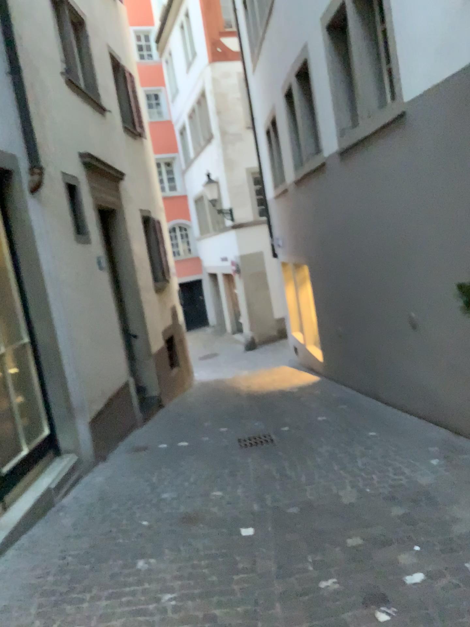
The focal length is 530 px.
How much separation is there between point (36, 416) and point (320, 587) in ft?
10.1

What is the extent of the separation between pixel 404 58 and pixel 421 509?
3385 millimetres

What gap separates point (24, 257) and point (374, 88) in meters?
3.51

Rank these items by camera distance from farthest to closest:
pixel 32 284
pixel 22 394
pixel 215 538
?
pixel 32 284
pixel 22 394
pixel 215 538

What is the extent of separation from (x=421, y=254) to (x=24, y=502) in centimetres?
378

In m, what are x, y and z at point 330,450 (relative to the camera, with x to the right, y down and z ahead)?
(0.85, 1.26, 4.62)

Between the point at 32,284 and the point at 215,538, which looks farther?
the point at 32,284

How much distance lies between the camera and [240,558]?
2.93 metres

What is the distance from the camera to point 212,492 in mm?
4074

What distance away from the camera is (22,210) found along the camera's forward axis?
182 inches

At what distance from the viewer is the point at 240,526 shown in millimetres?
3361

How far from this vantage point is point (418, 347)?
4867mm

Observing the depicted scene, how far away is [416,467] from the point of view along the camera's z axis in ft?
12.6

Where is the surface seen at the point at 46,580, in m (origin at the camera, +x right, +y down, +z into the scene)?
(-1.05, 1.54, 2.95)

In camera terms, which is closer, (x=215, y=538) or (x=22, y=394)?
(x=215, y=538)

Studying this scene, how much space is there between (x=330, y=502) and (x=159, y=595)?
1.34m

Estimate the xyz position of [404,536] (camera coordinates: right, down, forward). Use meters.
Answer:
(0.92, 1.24, 2.85)

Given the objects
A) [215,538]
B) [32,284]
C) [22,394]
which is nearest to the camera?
[215,538]

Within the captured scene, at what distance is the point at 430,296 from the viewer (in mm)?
4500

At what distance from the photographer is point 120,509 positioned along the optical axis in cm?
394

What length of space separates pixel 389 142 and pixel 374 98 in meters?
0.47

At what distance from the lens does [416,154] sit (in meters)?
4.30

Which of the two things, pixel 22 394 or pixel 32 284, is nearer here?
pixel 22 394
